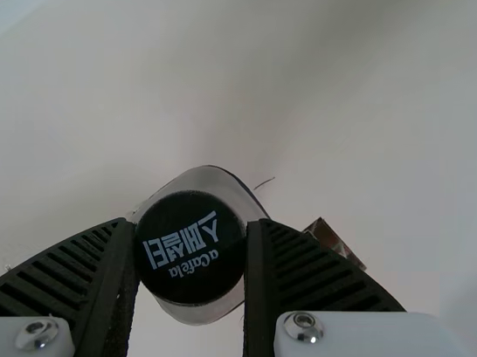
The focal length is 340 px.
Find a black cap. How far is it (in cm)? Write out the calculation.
Location: (190, 236)
Opposite edges: (190, 191), (190, 304)
Size in the image = 304 - 191 = 113 px
Actual size ≈ 3.8 cm
Distance from the camera = focal length × actual size / size in the image = 340 × 3.8 / 113 = 11.4 cm
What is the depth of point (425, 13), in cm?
32.7
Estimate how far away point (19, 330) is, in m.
0.066
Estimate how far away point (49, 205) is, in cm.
33.5
